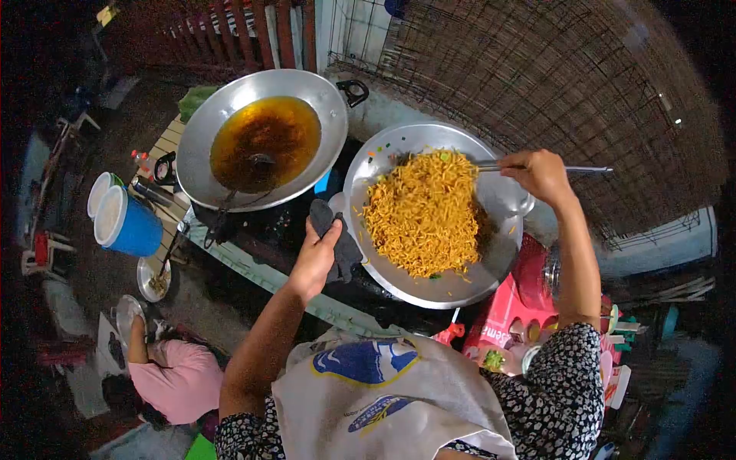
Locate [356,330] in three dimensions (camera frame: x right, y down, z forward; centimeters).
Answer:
(-5.0, 22.9, 55.9)

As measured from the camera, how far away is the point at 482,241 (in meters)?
0.48

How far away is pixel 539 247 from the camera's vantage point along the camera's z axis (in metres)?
0.72

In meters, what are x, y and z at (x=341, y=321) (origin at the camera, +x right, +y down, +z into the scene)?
(-0.088, 0.203, 0.553)

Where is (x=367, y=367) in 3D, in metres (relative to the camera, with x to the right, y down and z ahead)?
(-0.011, 0.145, 0.237)

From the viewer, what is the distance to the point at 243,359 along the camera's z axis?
26.5 centimetres

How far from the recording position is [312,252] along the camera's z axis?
30.2 centimetres

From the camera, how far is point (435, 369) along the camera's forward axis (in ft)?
0.72

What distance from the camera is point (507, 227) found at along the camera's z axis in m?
0.47

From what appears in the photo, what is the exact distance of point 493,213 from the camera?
1.591 ft

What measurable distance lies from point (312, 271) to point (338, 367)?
0.417ft

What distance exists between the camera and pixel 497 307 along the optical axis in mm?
615

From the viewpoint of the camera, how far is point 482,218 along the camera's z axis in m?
0.49
